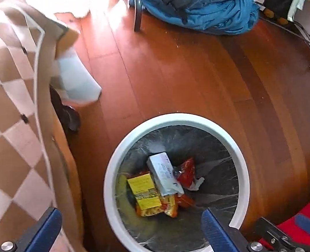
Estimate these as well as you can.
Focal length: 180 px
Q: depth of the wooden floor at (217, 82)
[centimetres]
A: I'd say 67.3 cm.
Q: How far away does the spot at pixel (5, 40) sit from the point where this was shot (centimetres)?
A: The camera is 14.4 cm from the spot at pixel (5, 40).
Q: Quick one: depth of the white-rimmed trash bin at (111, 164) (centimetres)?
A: I'd say 25.2 cm.
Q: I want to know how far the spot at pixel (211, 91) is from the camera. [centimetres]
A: Around 65.3 cm.
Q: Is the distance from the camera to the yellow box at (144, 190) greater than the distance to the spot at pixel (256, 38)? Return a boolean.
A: False
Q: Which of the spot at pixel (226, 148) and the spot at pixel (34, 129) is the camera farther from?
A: The spot at pixel (226, 148) is the more distant one.
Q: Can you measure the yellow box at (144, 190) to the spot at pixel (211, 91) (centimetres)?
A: Straight line: 45.1 cm.
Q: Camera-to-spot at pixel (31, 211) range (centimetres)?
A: Maybe 12.1 cm.
